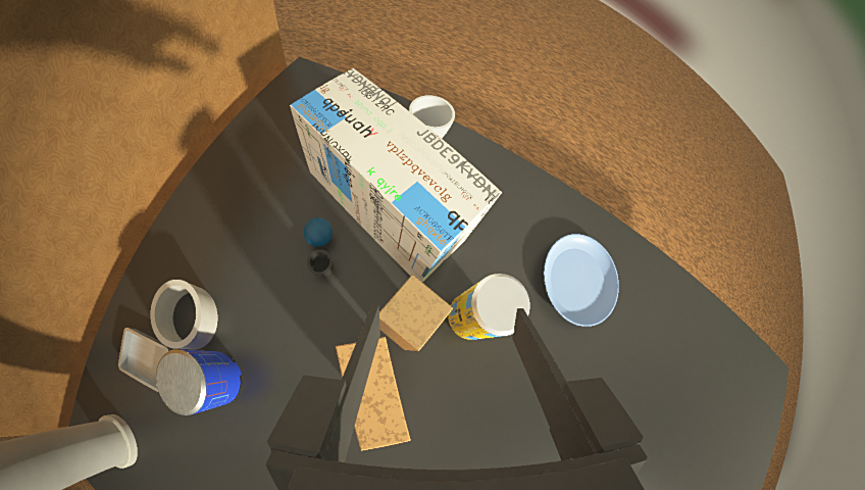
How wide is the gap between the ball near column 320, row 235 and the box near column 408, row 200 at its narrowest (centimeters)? 3
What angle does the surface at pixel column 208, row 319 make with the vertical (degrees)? 0
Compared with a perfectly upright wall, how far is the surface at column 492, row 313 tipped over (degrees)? 90
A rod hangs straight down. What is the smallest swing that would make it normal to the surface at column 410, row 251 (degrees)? 90
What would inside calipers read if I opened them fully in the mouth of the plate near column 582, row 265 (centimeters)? 15
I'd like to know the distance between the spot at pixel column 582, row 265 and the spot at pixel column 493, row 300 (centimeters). 25
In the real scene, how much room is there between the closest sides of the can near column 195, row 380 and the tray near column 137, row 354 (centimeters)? 5
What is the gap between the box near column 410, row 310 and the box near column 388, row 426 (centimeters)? 1
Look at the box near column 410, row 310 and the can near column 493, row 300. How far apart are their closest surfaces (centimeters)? 3
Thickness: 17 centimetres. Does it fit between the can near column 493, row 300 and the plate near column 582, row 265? no
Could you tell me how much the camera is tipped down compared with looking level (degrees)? 69
